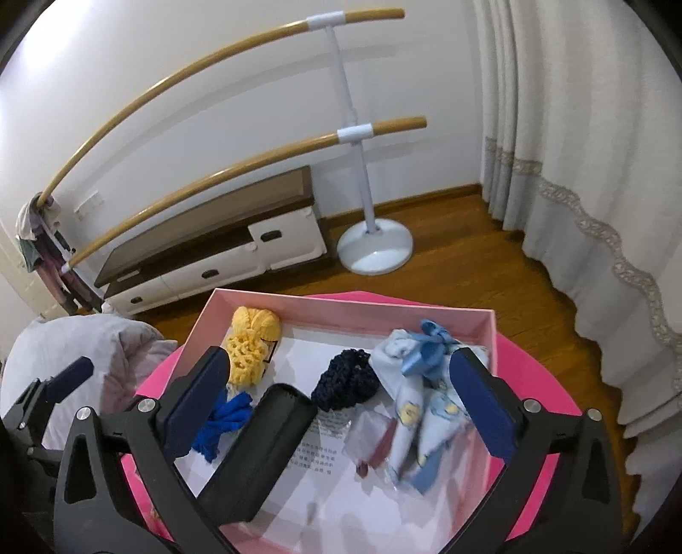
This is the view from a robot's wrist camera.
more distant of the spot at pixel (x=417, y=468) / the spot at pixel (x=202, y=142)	spot at pixel (x=202, y=142)
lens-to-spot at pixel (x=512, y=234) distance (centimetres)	118.1
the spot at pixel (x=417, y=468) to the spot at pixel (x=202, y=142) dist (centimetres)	136.9
